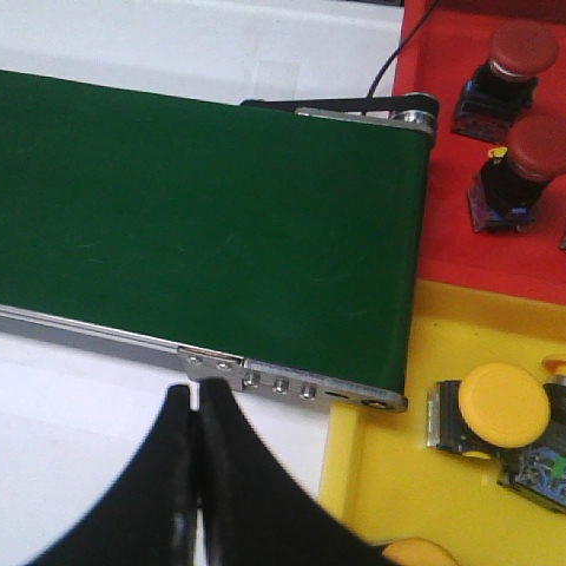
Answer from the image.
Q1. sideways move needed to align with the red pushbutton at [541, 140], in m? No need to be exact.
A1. For the red pushbutton at [541, 140]: 0.18 m to the right.

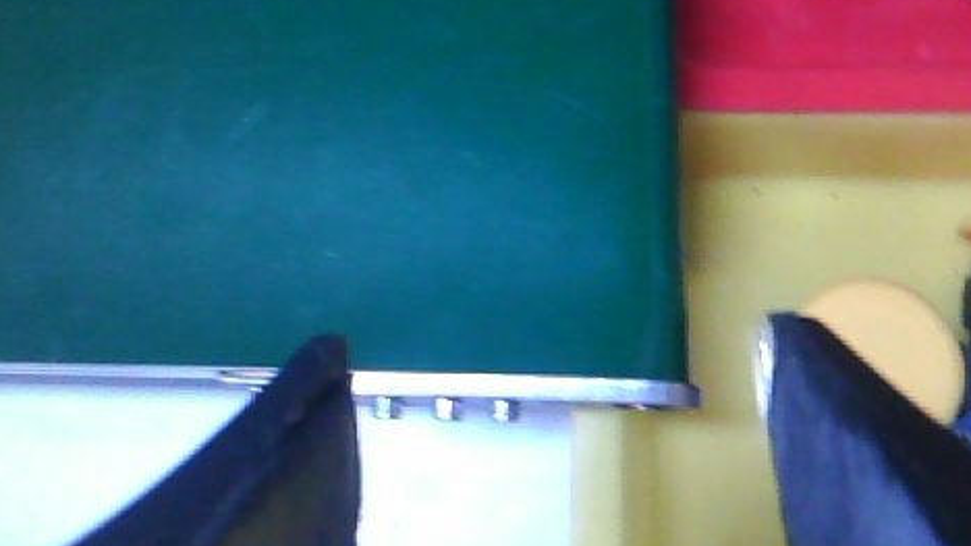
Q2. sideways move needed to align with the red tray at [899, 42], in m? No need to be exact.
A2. For the red tray at [899, 42]: 0.11 m to the right.

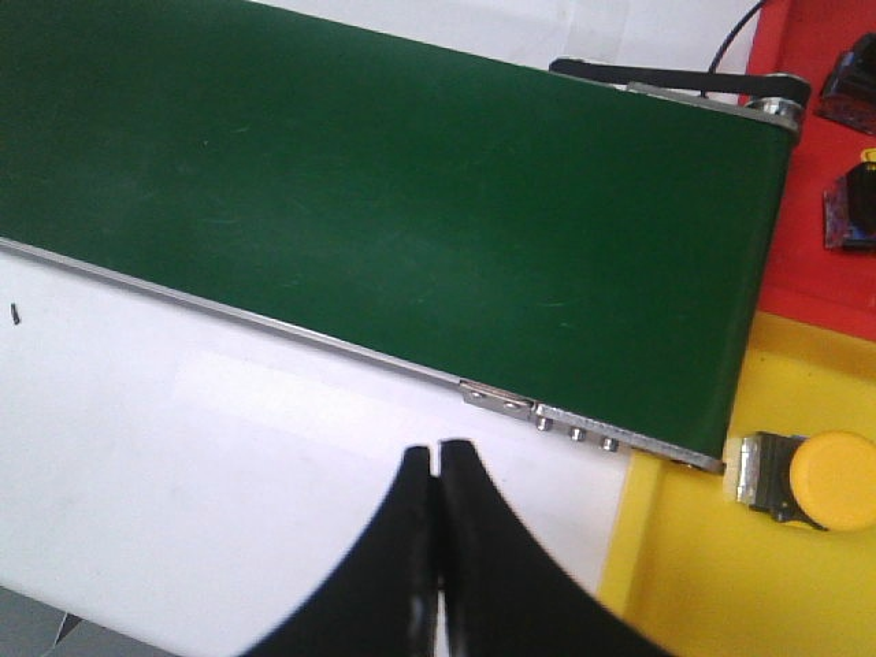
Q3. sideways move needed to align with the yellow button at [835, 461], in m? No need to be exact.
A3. For the yellow button at [835, 461]: 0.15 m to the right.

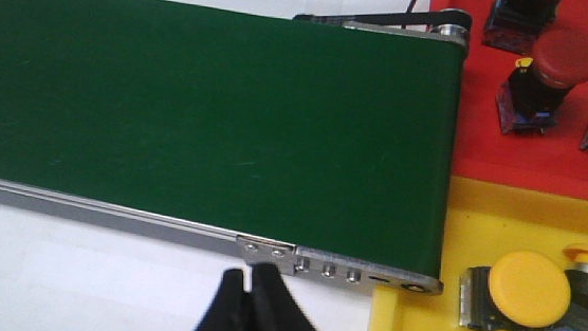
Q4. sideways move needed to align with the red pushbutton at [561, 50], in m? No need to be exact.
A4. For the red pushbutton at [561, 50]: 0.18 m to the right.

